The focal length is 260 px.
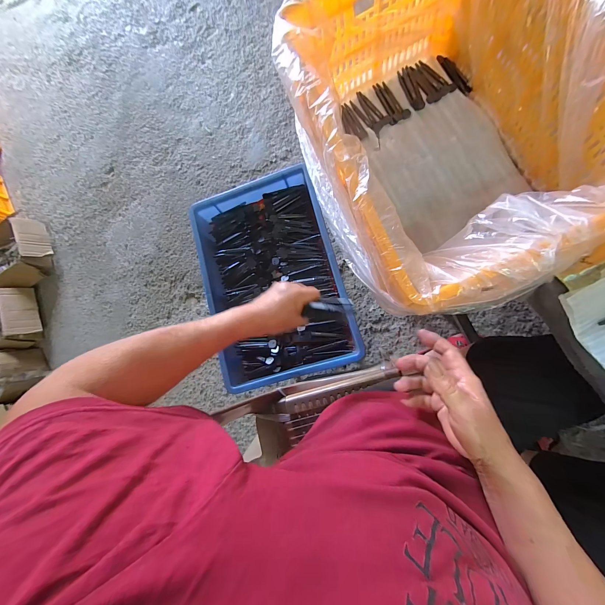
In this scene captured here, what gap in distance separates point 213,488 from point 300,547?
6.5cm

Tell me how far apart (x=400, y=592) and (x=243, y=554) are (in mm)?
93

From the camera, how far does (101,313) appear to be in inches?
42.42

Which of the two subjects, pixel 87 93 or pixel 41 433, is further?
pixel 87 93

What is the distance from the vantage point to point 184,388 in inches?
37.76

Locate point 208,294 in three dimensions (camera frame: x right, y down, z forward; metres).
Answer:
(-0.202, -0.017, 0.559)

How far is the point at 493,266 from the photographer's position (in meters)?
0.291

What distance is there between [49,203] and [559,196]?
5.580 ft

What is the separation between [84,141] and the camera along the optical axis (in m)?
1.159

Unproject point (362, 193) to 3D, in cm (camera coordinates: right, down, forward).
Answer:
(7.5, -13.6, 32.8)

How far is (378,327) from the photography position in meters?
0.857

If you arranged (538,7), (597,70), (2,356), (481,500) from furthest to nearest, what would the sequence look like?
(2,356) → (538,7) → (597,70) → (481,500)

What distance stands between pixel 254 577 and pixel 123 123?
1.546m

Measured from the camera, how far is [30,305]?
103.5cm

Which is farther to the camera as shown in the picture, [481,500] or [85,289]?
[85,289]

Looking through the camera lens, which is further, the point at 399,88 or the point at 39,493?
the point at 399,88

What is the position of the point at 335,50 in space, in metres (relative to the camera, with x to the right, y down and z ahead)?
(0.057, -0.429, 0.444)

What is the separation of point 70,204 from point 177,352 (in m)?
1.331

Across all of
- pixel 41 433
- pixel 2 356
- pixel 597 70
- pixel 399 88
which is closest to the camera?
pixel 41 433

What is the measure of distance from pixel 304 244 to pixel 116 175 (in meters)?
1.039

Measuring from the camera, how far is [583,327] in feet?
0.936

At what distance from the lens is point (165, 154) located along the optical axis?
42.53 inches

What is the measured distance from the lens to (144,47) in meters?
1.133
